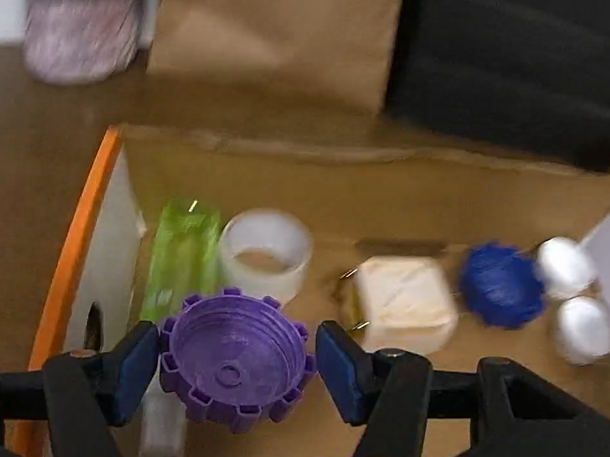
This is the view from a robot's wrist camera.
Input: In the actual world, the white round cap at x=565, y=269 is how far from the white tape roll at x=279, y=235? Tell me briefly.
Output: About 18.7 cm.
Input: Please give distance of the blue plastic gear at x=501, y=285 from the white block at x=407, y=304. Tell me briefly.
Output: ~7.4 cm
